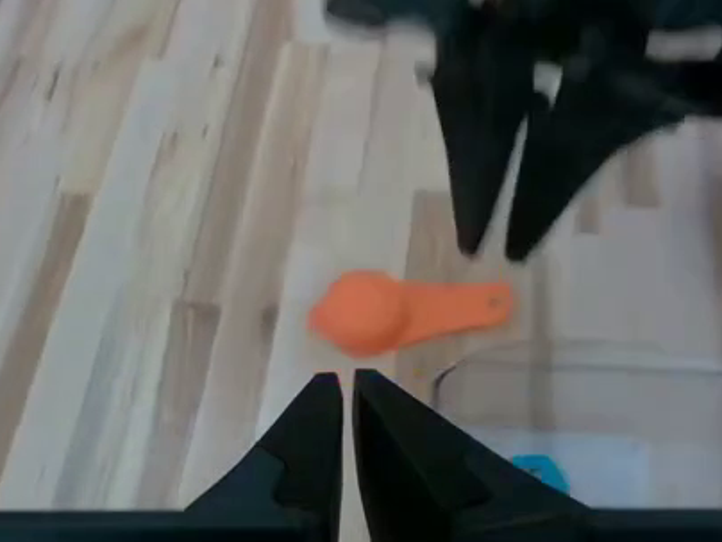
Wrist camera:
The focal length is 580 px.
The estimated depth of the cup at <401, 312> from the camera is 40.8 cm.
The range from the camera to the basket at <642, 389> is 40.1 cm.
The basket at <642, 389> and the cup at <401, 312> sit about 16.4 cm from each other.
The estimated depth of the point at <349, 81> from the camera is 51.3 cm.
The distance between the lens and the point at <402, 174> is 47.2 cm.
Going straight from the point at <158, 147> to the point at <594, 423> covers 39.8 cm.
